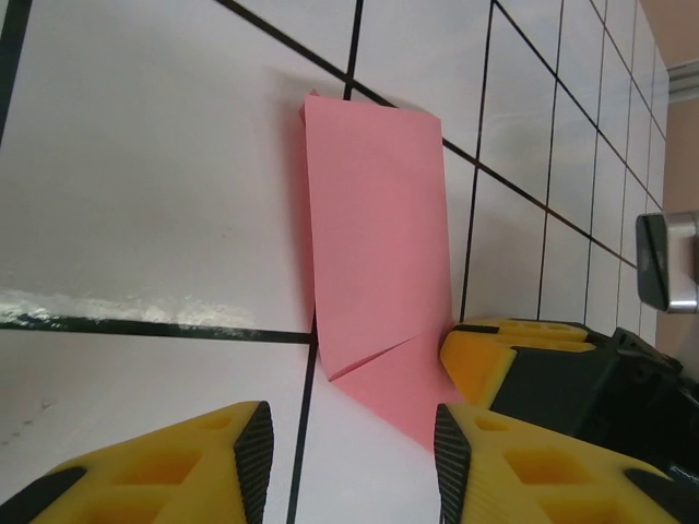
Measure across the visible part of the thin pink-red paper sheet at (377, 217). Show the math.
Physical size ≈ 13.6 cm
Endpoints: (369, 104), (393, 425)
Size in pixels = √((393 - 369)² + (425 - 104)²) = 322 px
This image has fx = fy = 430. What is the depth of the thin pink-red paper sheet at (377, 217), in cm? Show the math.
Distance = focal length · physical size / size in pixels = 430 · 13.6 / 322 = 18.2 cm
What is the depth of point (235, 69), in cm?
13.3
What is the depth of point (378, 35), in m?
0.179
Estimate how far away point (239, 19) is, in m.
0.134
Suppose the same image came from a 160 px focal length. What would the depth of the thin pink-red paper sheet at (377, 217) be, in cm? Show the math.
Distance = focal length · physical size / size in pixels = 160 · 13.6 / 322 = 6.8 cm
